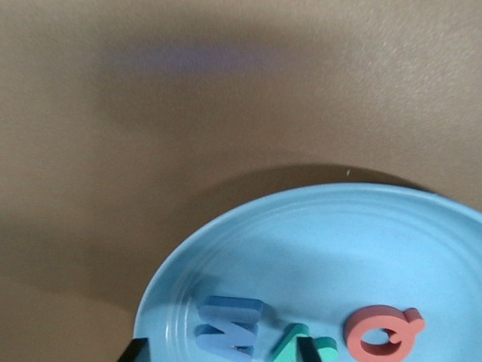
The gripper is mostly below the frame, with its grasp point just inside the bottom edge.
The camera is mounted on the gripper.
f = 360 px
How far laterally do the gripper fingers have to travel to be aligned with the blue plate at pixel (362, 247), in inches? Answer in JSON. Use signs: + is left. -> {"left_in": -2.5}
